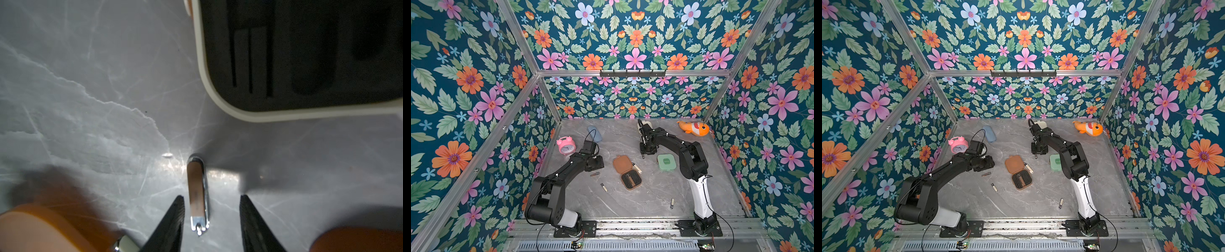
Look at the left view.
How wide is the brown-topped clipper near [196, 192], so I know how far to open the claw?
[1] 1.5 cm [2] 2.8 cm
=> [1]
